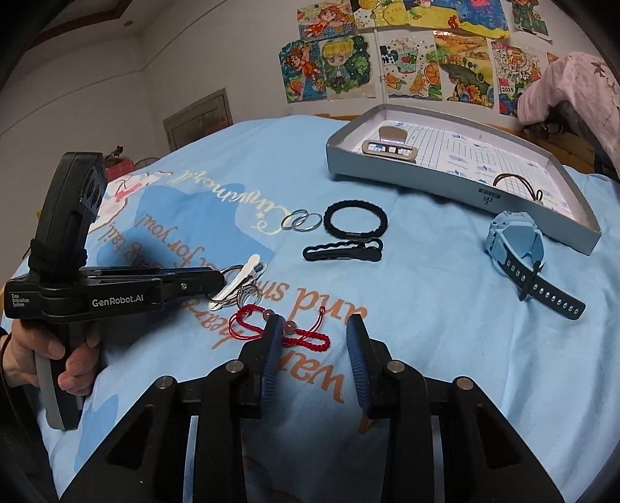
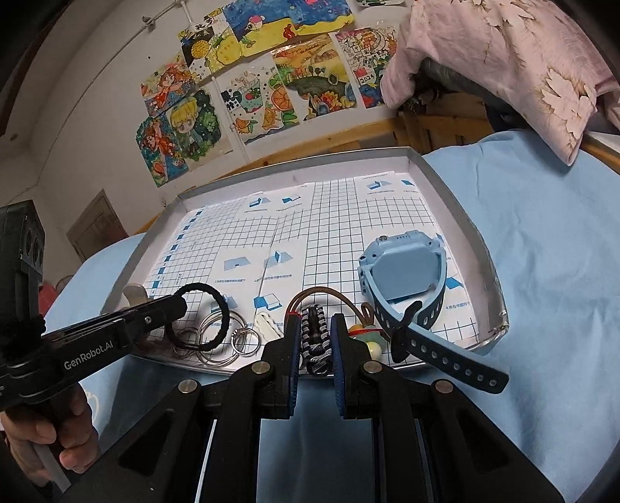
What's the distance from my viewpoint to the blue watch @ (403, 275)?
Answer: The blue watch @ (403, 275) has a depth from the camera of 0.136 meters.
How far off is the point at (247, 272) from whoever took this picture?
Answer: The point at (247, 272) has a depth from the camera of 0.209 meters.
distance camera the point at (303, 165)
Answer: The z-distance from the camera to the point at (303, 165) is 0.295 meters.
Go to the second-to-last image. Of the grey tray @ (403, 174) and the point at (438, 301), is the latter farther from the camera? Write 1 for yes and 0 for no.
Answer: 0
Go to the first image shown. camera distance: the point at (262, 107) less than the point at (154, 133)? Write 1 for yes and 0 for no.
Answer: 1
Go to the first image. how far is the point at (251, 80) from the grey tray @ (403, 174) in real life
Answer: The point at (251, 80) lies at a distance from the grey tray @ (403, 174) of about 1.437 meters.
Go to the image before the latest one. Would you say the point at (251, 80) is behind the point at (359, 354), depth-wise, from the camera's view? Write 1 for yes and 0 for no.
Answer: 1
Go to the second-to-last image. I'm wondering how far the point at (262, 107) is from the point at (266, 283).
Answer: The actual distance between the point at (266, 283) and the point at (262, 107) is close to 1.446 meters.
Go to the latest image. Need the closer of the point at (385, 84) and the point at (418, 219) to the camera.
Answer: Between the point at (385, 84) and the point at (418, 219), the lens is nearest to the point at (418, 219).
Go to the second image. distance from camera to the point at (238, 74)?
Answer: The camera sees the point at (238, 74) at a depth of 0.750 meters.
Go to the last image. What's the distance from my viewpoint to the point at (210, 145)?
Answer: The z-distance from the camera to the point at (210, 145) is 0.941 meters.
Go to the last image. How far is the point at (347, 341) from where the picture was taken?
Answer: From the lens, the point at (347, 341) is about 0.093 meters away.
